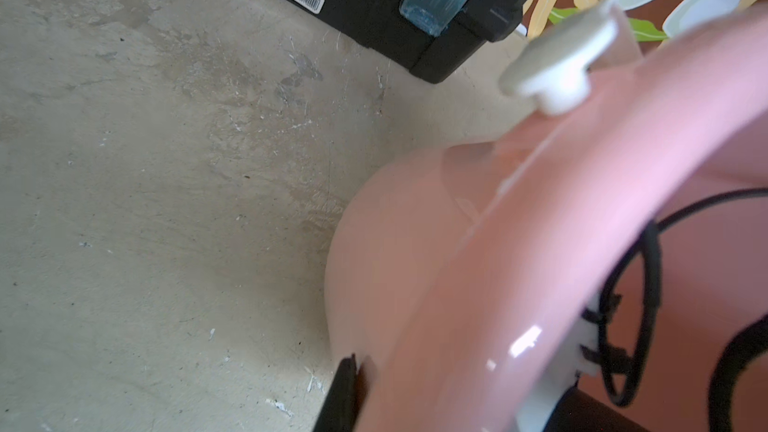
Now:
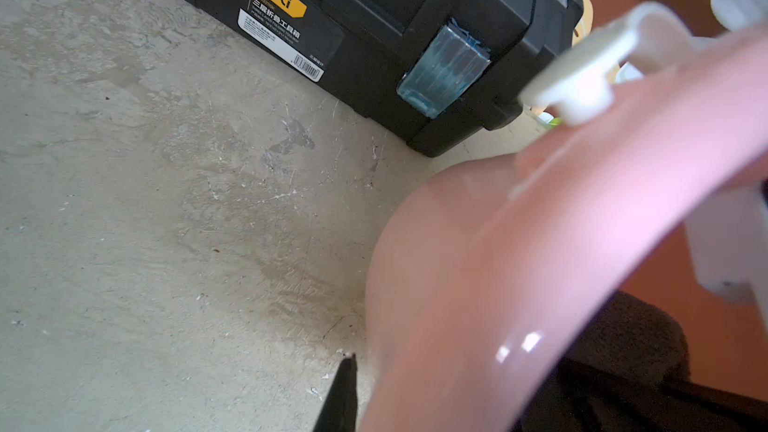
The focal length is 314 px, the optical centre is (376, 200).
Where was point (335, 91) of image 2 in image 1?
[336, 22]
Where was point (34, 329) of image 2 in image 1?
[100, 249]
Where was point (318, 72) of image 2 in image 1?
[319, 2]
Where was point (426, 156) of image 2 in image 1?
[429, 83]
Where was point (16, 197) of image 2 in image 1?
[58, 135]
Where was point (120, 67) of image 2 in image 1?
[128, 9]
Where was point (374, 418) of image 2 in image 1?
moved
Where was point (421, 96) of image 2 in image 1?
[424, 12]
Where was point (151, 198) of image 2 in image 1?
[180, 132]
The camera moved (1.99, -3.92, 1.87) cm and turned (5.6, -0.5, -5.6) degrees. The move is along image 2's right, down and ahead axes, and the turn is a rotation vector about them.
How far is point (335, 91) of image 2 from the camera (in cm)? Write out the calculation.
Match in image 1: (336, 22)
Lens distortion: small, but non-square pixels can throw off triangulation
Depth ~ 32.6 cm
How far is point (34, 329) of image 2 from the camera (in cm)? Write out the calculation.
Match in image 1: (100, 249)
Lens distortion: small
With the camera's turn undone = (100, 249) rotated by (-5.6, 0.5, 5.6) degrees = (95, 253)
Parallax in y = 253 - 329 = -76 px
Pixels from centre = 253 - 200 = 53 px
Depth = (focal length * move down - pixels from centre * move ahead) / parallax = (314 * (-3.92) - 53 * 1.87) / (-76) = (-1230.88 - 99.11) / (-76) = -1329.99 / (-76) = 17.5 cm
